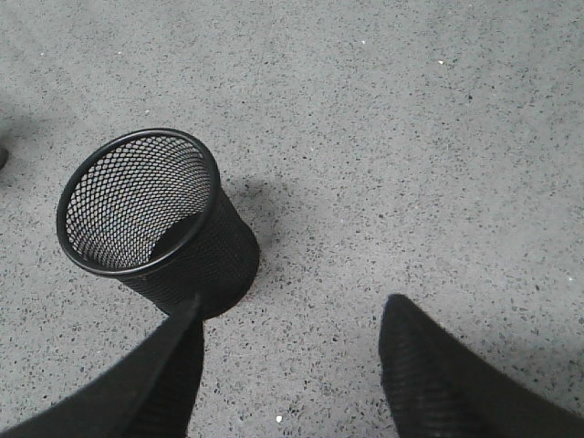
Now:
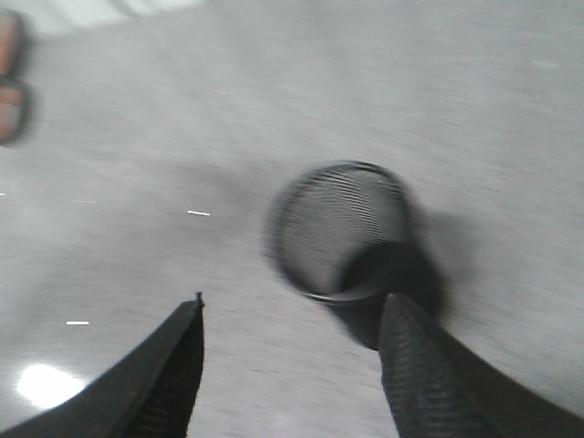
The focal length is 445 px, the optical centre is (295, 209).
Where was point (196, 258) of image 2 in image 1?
out of view
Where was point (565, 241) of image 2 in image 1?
[362, 205]
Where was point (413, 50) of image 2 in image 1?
[237, 21]
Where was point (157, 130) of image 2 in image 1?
out of view
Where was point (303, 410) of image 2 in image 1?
hidden
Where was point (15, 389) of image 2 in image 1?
out of view
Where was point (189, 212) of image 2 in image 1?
out of view
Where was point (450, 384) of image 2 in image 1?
on the gripper
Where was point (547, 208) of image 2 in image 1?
[349, 176]
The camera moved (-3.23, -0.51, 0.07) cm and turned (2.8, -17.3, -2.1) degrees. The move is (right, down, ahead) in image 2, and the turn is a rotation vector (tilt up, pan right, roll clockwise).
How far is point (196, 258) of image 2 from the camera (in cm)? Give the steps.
Same point in image 1: out of view, so can't triangulate
Estimated depth ≈ 41.9 cm
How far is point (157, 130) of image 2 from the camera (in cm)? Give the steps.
Same point in image 1: out of view, so can't triangulate
Estimated depth ≈ 57.0 cm
